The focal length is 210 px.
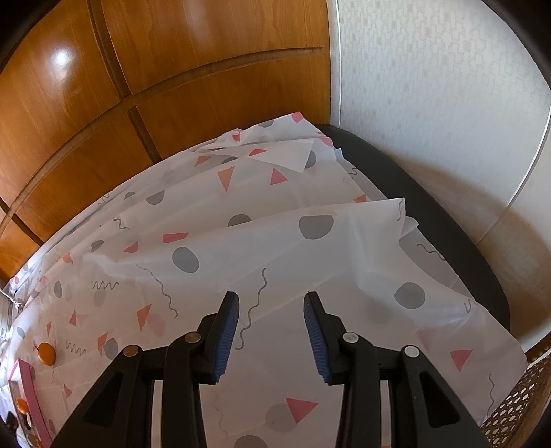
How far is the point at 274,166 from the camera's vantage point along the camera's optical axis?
0.939 feet

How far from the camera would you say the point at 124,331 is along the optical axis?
0.198 meters

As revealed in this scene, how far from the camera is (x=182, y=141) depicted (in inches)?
13.34

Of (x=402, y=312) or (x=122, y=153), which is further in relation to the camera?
(x=122, y=153)

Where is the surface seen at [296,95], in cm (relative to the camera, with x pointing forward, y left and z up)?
(36.3, -5.3, 29.7)

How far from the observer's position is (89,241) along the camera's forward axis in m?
0.253

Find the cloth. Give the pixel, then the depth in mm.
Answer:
(310, 248), 192 mm

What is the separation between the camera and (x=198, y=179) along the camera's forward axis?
0.278 meters

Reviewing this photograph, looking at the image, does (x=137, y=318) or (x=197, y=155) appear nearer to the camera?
(x=137, y=318)

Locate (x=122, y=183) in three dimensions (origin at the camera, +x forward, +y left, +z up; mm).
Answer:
(329, 291, 109)

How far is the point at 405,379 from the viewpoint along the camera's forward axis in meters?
0.051

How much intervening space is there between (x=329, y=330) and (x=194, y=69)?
39.5 cm

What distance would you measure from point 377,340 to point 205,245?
0.192 metres

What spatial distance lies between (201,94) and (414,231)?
1.292ft

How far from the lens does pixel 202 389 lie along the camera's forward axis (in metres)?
0.160

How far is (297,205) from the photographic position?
27.2 cm

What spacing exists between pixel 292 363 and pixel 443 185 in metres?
0.337

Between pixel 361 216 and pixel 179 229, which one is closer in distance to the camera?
pixel 361 216
